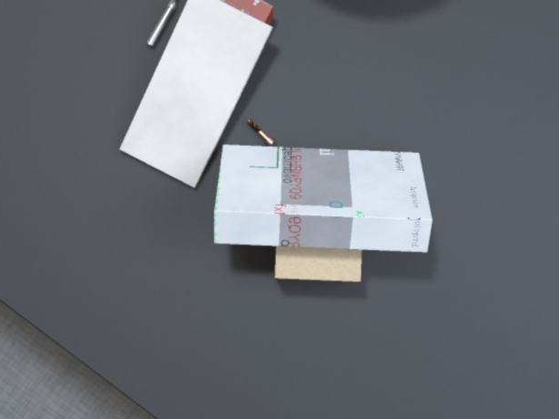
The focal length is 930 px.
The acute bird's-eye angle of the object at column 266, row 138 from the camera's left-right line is 45 deg.
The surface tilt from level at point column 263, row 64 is 0 deg.
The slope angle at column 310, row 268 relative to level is 0 deg.
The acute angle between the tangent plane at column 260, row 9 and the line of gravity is 90 deg.
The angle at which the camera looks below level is 85 deg.
